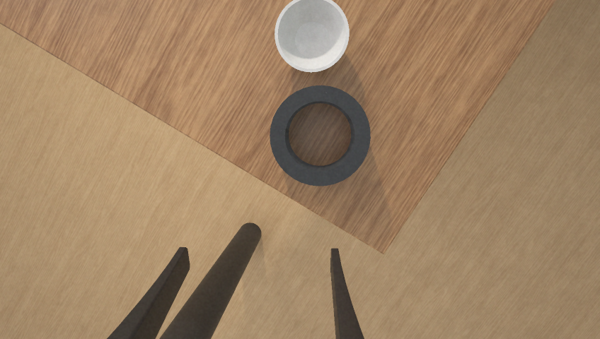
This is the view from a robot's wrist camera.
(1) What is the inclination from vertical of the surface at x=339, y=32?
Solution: 31 deg.
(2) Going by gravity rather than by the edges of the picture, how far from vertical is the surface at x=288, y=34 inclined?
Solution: 37 deg.
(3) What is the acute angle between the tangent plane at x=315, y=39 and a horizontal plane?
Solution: 0 deg.
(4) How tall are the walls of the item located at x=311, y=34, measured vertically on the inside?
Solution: 3 cm.
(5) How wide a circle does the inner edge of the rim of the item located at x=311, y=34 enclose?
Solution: 7 cm.
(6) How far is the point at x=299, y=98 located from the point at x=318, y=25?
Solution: 10 cm.
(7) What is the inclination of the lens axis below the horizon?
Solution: 82 deg.
